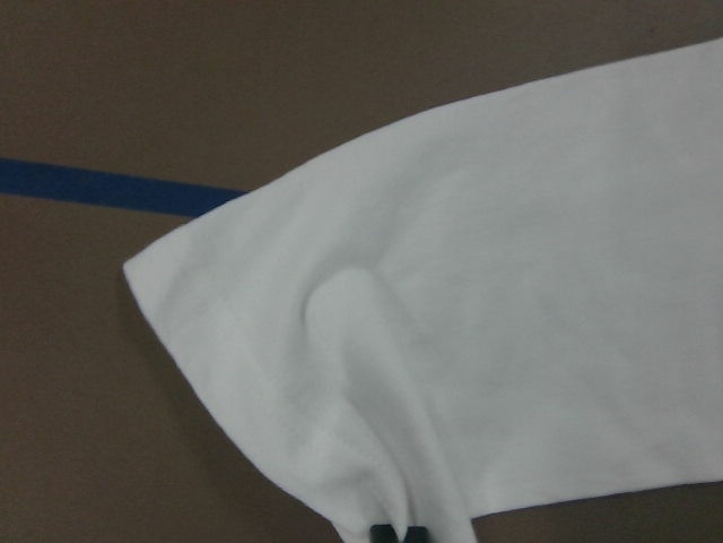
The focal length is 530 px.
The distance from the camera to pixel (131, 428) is 18.5 cm.
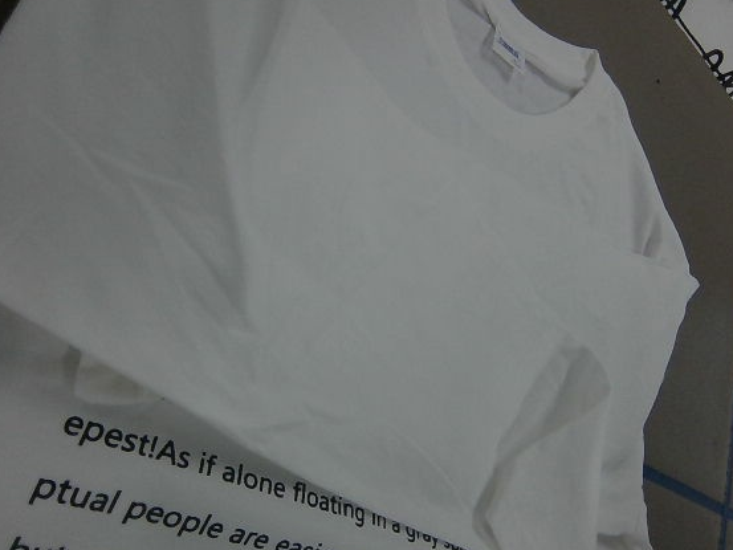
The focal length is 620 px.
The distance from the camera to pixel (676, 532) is 47.6 cm.
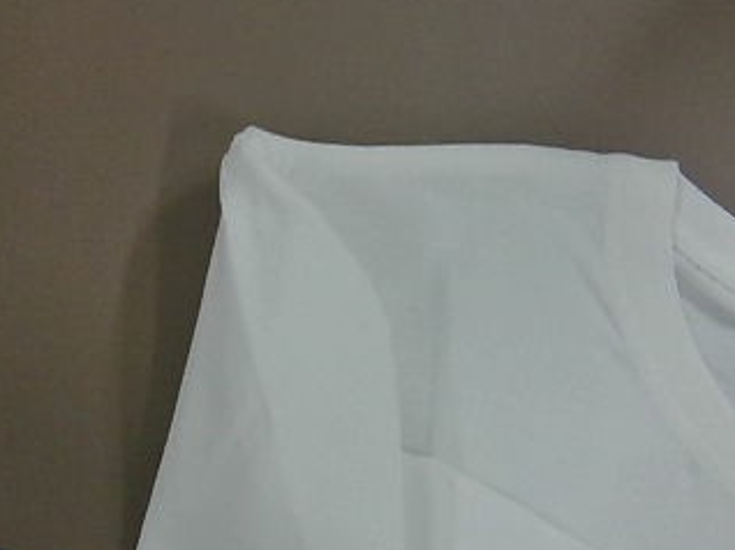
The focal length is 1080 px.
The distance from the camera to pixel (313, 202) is 35.1 cm.
